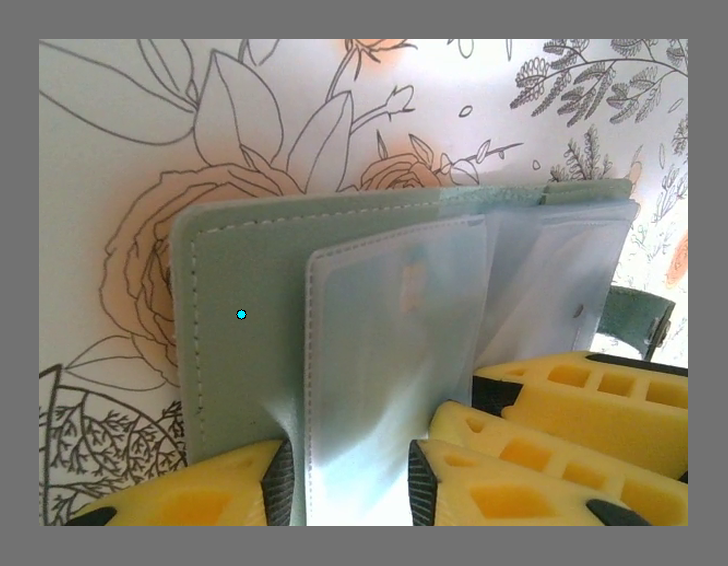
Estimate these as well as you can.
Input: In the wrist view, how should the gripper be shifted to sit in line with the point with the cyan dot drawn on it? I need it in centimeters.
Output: left: 2; up: 4
